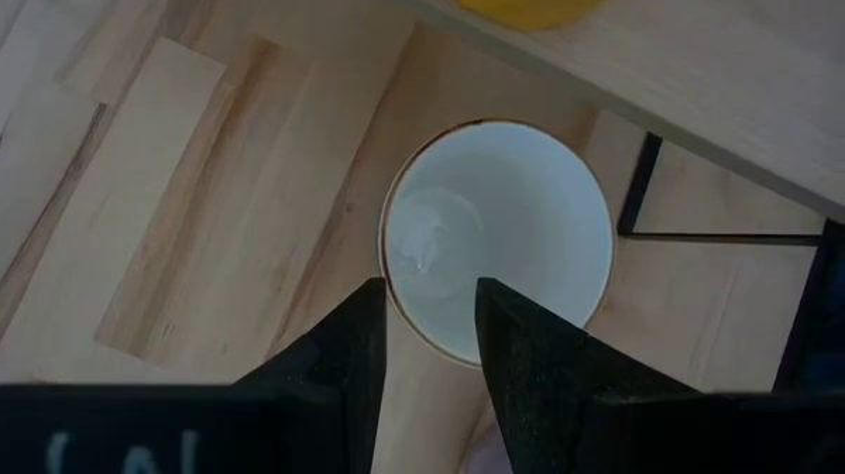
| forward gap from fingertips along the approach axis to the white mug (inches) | 6.8 |
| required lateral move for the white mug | right |
